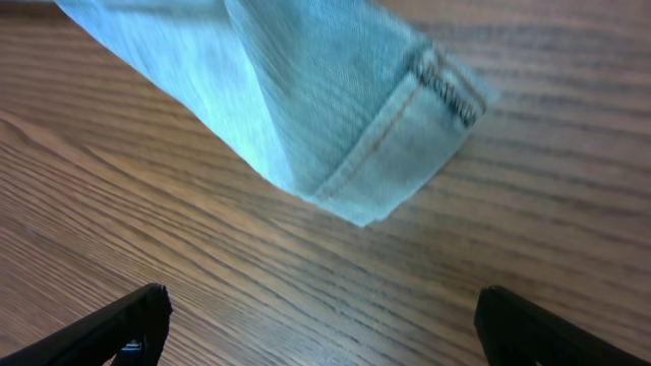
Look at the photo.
So how far away from us is point [396, 322] in this picture?
0.160 m.
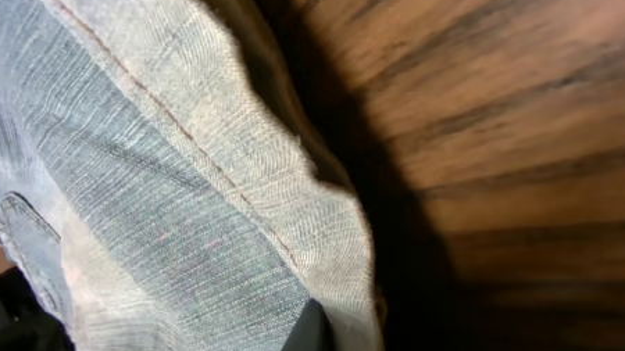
So how far away from us is point [2, 337] in this picture?
0.484 m.
